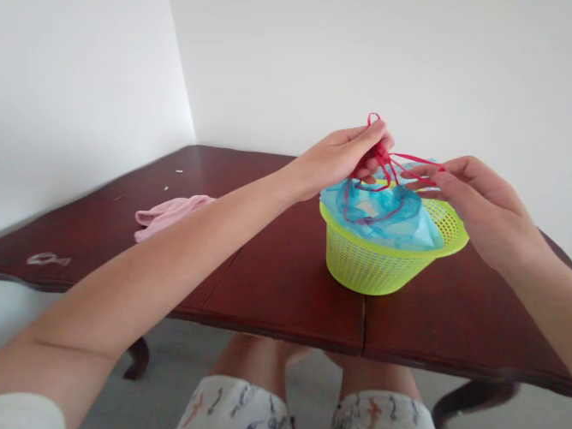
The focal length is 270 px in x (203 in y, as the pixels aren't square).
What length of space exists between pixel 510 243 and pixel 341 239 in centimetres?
25.9

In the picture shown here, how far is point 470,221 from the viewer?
22.9 centimetres

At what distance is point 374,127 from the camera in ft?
0.853

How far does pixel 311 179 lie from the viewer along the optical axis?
262mm

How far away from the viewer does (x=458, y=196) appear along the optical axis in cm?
23.3

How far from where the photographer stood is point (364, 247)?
16.56 inches

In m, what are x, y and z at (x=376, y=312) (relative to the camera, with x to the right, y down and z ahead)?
(0.173, 0.239, 0.545)

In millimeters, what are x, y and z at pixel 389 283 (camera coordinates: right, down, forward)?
(190, 163, 507)

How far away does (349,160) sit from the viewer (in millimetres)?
263

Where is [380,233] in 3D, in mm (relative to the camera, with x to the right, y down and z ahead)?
(126, 33, 354)

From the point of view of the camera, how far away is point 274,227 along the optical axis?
0.732m

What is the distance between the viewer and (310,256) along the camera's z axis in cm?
66.1

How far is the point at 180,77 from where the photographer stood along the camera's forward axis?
3.282 ft
